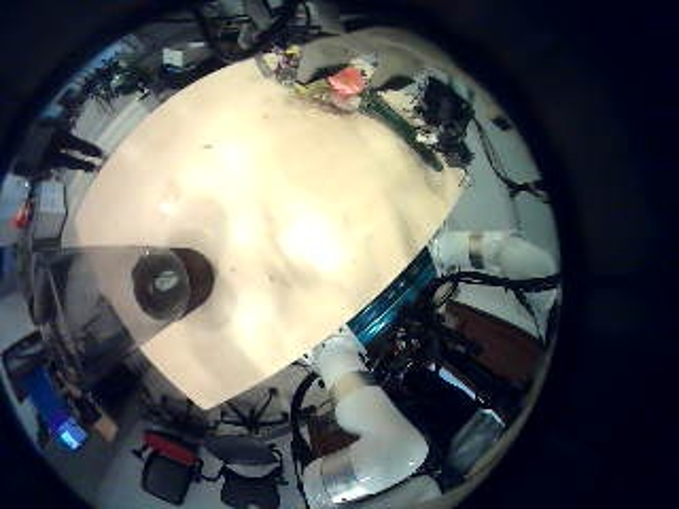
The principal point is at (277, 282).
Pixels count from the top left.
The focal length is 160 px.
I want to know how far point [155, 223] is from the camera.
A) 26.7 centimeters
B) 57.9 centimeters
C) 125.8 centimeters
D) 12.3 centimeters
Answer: A
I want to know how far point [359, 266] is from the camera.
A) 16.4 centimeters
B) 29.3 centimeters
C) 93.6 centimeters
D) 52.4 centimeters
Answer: B
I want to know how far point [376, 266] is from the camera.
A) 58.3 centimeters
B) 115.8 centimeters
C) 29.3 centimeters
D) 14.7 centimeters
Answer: C
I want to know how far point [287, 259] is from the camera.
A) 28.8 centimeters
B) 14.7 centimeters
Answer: A
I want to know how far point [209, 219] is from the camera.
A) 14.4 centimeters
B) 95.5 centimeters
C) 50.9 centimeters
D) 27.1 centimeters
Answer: D
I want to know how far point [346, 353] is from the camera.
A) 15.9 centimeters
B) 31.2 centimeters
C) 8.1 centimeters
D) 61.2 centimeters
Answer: B
